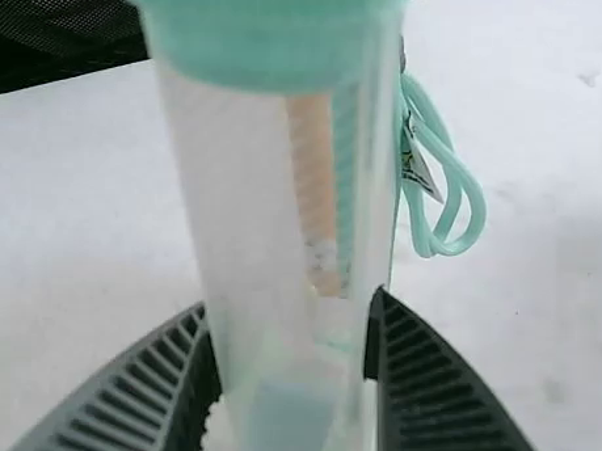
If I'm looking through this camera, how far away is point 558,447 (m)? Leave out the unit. 0.214
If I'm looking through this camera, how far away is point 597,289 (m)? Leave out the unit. 0.258
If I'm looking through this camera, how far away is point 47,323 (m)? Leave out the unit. 0.261
